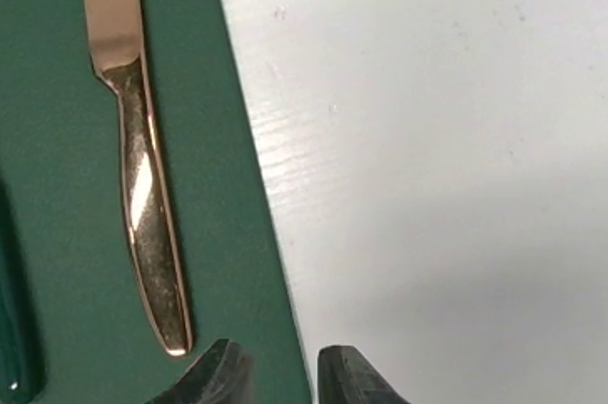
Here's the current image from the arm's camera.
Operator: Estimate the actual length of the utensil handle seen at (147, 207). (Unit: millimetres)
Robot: 101 millimetres
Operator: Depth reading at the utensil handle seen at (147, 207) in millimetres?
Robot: 229 millimetres
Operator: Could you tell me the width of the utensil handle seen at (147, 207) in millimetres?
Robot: 16 millimetres
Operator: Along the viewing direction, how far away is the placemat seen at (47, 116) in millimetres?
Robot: 232 millimetres
